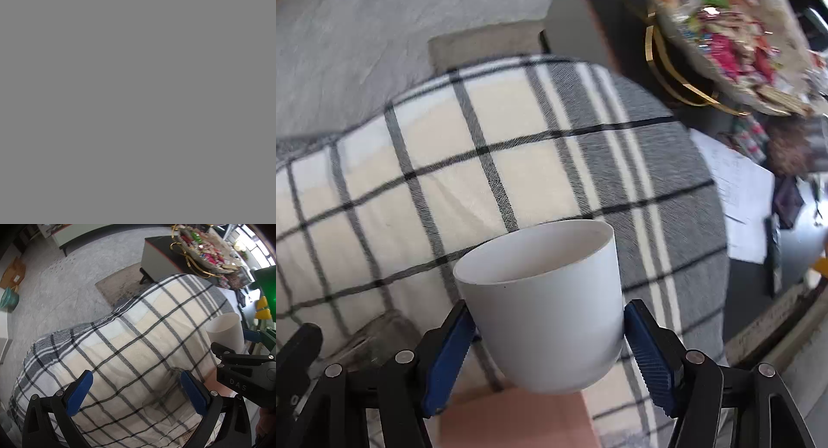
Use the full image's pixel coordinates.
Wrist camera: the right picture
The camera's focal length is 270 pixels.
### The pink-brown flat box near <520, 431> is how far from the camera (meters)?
0.125 m, roughly.

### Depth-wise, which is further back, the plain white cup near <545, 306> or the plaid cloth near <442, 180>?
Farther: the plaid cloth

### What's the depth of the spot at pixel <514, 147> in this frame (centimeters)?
It's roughly 17.5 cm from the lens.

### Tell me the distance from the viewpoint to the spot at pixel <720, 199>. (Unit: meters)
It's 0.215 m away.

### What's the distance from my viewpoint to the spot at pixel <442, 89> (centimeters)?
16.3 cm from the camera.

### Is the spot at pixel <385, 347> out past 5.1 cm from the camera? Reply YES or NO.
YES

